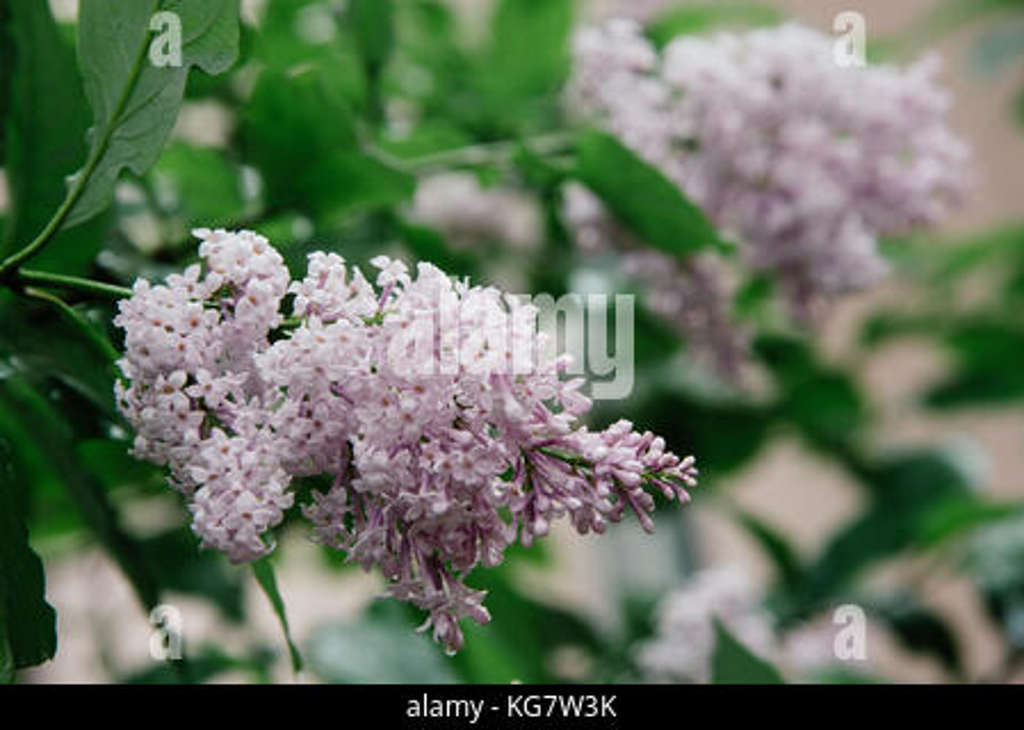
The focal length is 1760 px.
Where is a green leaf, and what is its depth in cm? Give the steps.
Pixel: (883, 518)
Opposite edges: (799, 603), (949, 455)
Apparent size = √((949 − 799)² + (603 − 455)²) = 211 px
True size ≈ 6.5 cm
Depth = focal length × true size ÷ apparent size = 1760 × 6.5 ÷ 211 = 54.2 cm
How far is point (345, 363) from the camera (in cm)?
28.5
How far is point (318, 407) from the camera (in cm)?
28.5
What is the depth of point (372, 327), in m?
0.288
